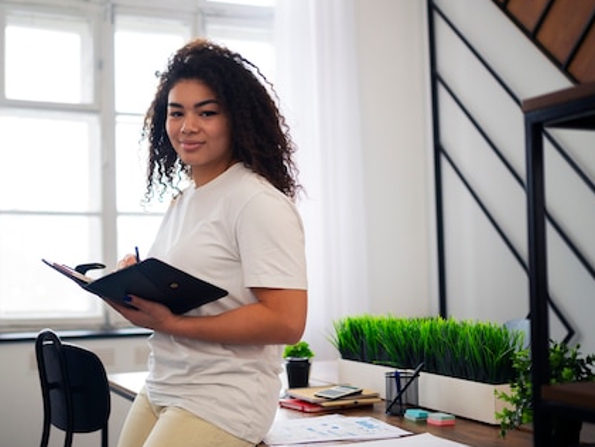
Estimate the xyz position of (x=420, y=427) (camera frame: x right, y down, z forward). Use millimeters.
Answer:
(274, 456, 1767)

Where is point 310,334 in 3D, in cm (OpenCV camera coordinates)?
(7, 60, 428)

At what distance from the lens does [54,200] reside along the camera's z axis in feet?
13.3

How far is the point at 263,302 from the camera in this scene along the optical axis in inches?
59.9

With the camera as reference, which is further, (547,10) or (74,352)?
(547,10)

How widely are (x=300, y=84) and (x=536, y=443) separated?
3.55m

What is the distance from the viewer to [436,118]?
469cm

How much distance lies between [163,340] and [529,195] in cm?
87

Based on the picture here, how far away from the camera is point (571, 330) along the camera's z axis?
3740 millimetres

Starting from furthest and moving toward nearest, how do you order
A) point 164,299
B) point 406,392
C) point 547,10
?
1. point 547,10
2. point 406,392
3. point 164,299

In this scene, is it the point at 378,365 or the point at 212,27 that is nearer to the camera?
the point at 378,365

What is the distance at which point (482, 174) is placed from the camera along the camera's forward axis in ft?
14.3

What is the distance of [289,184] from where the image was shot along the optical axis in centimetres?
175

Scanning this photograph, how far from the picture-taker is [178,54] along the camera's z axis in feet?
5.78

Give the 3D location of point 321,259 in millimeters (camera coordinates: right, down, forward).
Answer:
(131, 199, 4338)

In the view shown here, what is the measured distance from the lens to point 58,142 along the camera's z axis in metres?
4.09

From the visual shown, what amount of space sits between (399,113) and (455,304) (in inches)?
46.4

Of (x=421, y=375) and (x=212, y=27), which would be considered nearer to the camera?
(x=421, y=375)

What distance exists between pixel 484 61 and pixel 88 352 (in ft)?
9.68

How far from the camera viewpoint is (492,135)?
4296 mm

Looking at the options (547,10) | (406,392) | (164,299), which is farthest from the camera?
(547,10)

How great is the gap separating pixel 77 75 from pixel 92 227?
818 millimetres

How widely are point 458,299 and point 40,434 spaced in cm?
241
